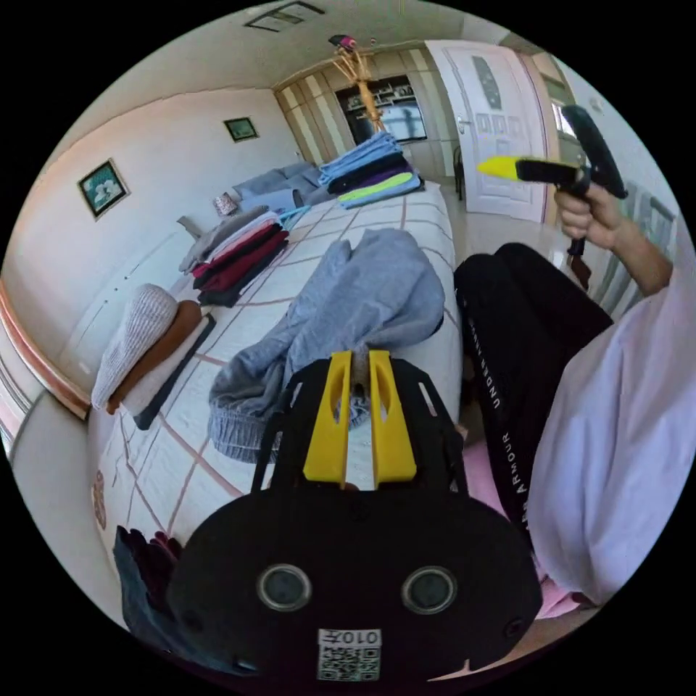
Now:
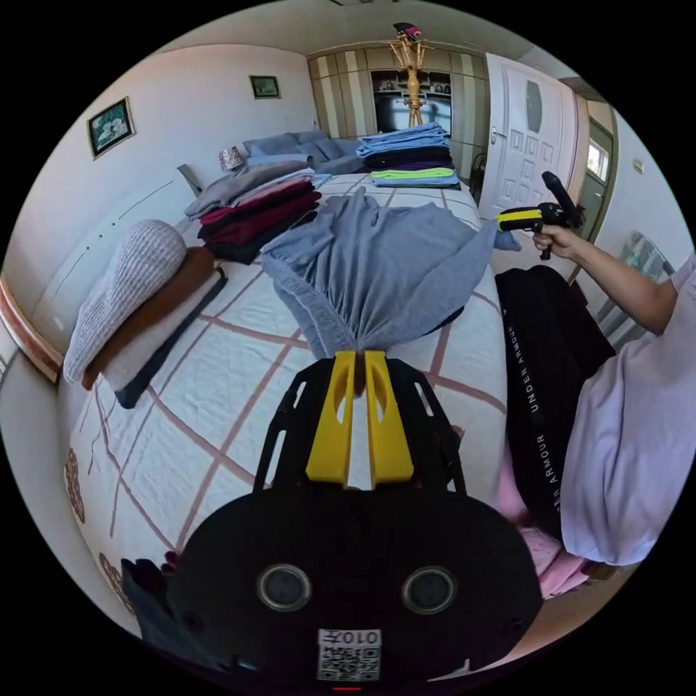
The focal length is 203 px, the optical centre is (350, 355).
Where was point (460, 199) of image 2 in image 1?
[424, 200]
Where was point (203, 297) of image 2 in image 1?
[196, 340]
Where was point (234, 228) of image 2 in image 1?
[215, 278]
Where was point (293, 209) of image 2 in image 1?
[265, 251]
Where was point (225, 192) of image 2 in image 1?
[199, 250]
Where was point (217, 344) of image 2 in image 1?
[205, 375]
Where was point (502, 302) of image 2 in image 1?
[461, 295]
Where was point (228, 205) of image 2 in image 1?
[204, 261]
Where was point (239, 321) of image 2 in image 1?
[222, 356]
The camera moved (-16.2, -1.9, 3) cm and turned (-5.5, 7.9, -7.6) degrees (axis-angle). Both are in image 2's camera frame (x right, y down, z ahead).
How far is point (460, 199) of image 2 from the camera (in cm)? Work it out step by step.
Match in image 1: (424, 200)
Lens distortion: too large to triangulate
Depth by eye: about 64.2 cm
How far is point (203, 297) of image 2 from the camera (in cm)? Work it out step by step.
Match in image 1: (196, 340)
Lens distortion: too large to triangulate
Depth by eye: about 40.0 cm
